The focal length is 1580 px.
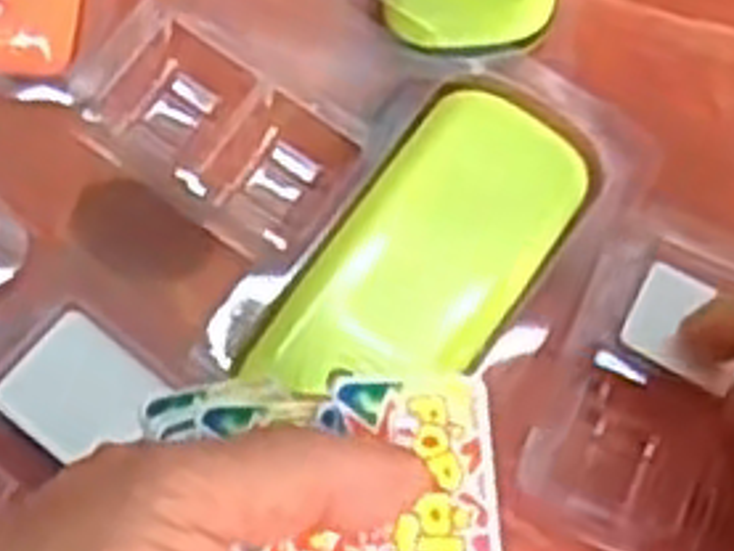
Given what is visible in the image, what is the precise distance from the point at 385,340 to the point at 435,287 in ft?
0.062

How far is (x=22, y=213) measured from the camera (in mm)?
393

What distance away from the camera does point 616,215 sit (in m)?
0.408

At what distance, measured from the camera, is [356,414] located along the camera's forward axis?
1.006ft

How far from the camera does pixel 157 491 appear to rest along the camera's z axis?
0.265 metres

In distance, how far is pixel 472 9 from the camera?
42.0cm

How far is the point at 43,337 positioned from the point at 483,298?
107 millimetres

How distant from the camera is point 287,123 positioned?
1.370 feet

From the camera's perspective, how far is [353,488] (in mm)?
287

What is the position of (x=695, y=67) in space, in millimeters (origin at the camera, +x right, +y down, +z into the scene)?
(88, -57, 458)

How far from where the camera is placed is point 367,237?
396 millimetres

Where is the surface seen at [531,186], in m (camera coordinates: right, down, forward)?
(0.040, -0.022, 0.408)

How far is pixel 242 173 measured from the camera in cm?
40.5

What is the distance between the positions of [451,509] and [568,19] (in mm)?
193

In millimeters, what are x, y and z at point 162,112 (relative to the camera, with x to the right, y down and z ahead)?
(-53, -43, 413)

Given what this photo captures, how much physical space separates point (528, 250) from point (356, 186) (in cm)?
4.5
